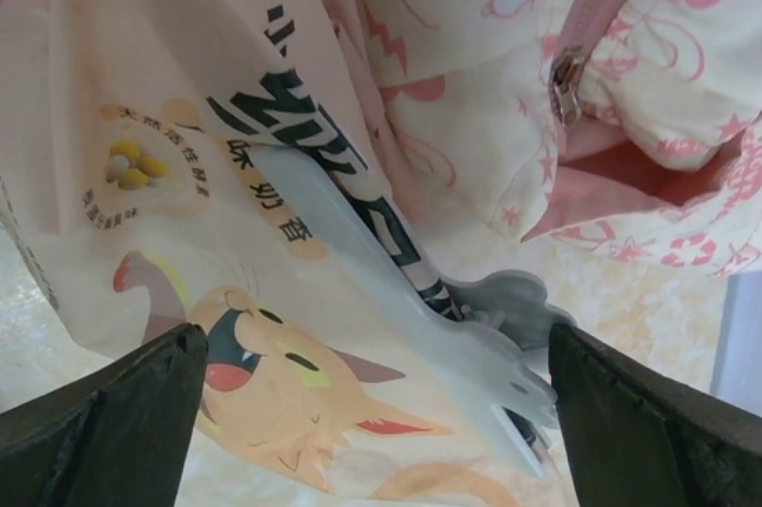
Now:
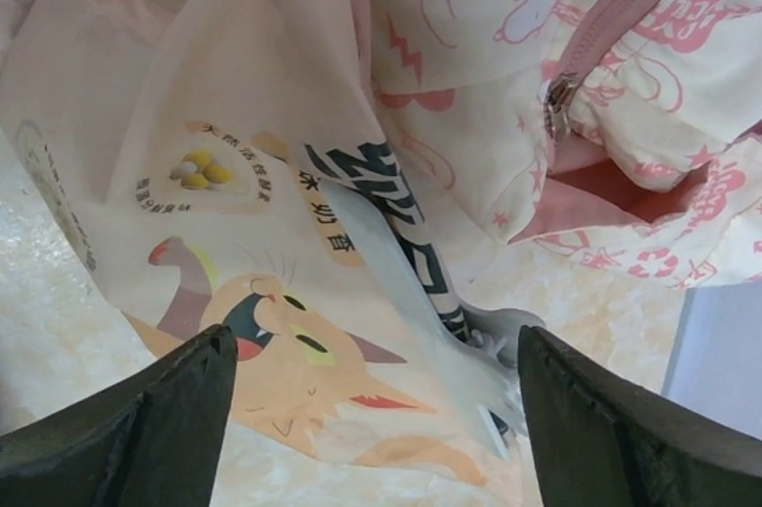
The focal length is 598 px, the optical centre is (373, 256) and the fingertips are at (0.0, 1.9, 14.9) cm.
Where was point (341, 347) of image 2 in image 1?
[331, 366]
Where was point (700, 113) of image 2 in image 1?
[726, 77]
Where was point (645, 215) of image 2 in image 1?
[674, 198]
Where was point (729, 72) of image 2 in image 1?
[756, 26]
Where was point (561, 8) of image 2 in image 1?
out of view
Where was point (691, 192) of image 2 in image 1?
[723, 168]
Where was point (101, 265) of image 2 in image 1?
[63, 303]
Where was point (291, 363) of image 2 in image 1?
[285, 387]
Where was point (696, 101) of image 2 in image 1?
[720, 63]
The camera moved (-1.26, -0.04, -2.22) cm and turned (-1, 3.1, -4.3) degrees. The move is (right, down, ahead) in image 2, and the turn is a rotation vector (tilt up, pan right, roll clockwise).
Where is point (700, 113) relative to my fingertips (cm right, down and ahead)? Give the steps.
In image 1: (726, 77)
Lens distortion: small
Without the rotation = (726, 77) rotated by (1, -3.1, 4.3) degrees = (698, 96)
Disparity in y = 96 - 113 = -17 px
Pixels from centre = 96 - 256 = -160 px
Depth = (focal length * move down - pixels from centre * move ahead) / disparity = (598 * (-0.04) - (-160) * (-2.22)) / (-17) = (-23.92 - 355.2) / (-17) = -379.12 / (-17) = 22.3 cm
Right of the camera = (x - centre x) * depth / focal length = (700 - 373) * 22.3 / 598 = 12.2 cm
Down from the camera = (y - centre y) * depth / focal length = (113 - 256) * 22.3 / 598 = -5.3 cm
From the fingertips = (right, down, depth) - fingertips = (12.2, -5.3, 22.3) - (0.0, 1.9, 14.9) = (12.2, -7.2, 7.4) cm
Between the fingers? no
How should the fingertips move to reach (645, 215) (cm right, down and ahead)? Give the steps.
In image 1: (674, 198)
Lens distortion: small
Without the rotation = (674, 198) rotated by (1, -3.1, 4.3) degrees = (639, 210)
Disparity in x = 639 - 645 = -6 px, too small to triangulate
Depth by eye ~ 27.3 cm
Right of the camera = (x - centre x) * depth / focal length = (645 - 373) * 27.3 / 598 = 12.4 cm
Down from the camera = (y - centre y) * depth / focal length = (215 - 256) * 27.3 / 598 = -1.9 cm
From the fingertips = (right, down, depth) - fingertips = (12.4, -1.9, 27.3) - (0.0, 1.9, 14.9) = (12.4, -3.8, 12.4) cm
Between the fingers? no
